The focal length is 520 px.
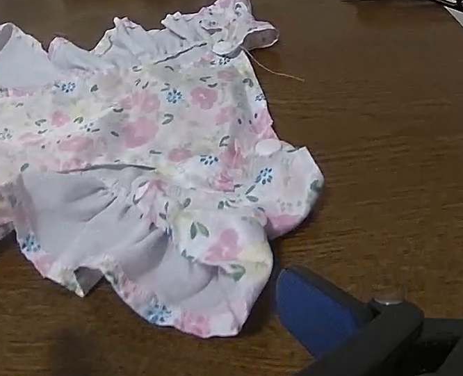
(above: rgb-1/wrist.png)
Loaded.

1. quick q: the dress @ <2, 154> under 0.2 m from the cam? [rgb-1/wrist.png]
no
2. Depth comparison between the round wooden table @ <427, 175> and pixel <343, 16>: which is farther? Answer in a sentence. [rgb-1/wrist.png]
It would be pixel <343, 16>.
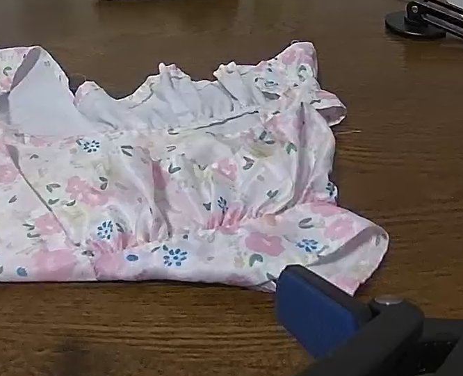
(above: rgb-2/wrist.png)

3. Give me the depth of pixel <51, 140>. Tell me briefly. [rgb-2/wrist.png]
Looks like 0.314 m.
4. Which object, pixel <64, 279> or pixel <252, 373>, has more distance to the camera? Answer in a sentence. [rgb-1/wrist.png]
Pixel <64, 279> is more distant.
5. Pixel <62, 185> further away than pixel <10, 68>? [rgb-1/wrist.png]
no
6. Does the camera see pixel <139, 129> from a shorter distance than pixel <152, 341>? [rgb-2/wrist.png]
no
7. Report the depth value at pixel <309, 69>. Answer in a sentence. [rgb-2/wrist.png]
I'd say 0.338 m.
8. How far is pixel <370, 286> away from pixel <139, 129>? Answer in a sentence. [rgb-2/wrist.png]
I get 0.171 m.
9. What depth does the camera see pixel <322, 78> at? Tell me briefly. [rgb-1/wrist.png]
Maybe 0.332 m.
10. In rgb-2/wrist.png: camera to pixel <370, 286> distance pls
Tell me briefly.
About 0.224 m.
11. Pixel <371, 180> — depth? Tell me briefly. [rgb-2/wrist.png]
About 0.281 m from the camera.
